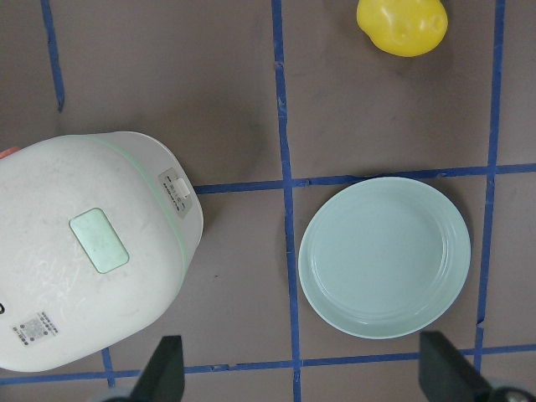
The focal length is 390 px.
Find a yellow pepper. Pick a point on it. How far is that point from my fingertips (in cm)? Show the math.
Where the fingertips would meet: pixel (299, 343), depth ≈ 16.0 cm
Yellow pepper: pixel (402, 26), depth ≈ 37.7 cm
Ahead = object depth − fingertip depth = 37.7 − 16.0 = 21.7 cm
Right of the fingertips ≈ 11.5 cm
Down from the fingertips ≈ -22.8 cm
Straight-line distance = √(ahead² + right² + down²) = √(21.7² + 11.5² + (-22.8)²) = 33.5 cm
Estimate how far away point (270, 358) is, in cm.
51.1
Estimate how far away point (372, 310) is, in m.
0.49
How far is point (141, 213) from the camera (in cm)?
28.1
